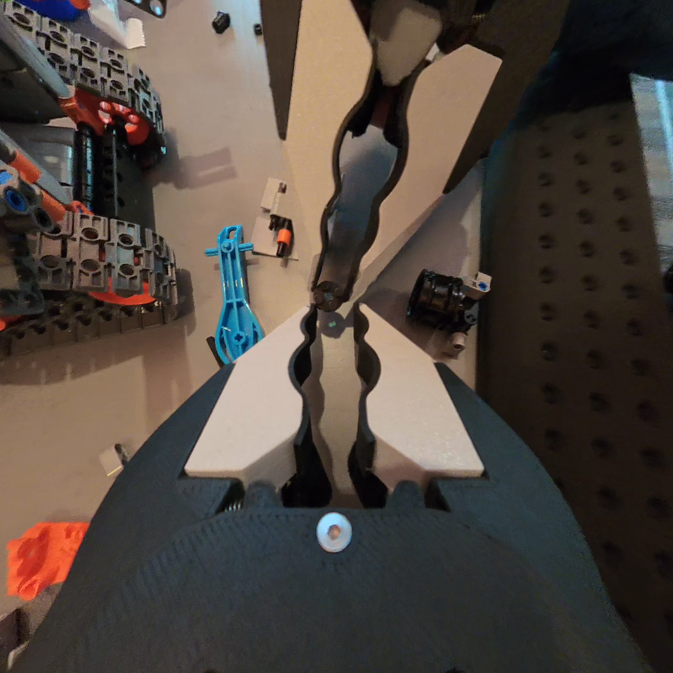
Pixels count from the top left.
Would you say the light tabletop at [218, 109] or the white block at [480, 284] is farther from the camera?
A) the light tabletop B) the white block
A
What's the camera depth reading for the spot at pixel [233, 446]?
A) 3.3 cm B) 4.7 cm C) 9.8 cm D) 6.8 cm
D
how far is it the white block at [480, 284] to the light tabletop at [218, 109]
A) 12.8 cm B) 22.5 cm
B
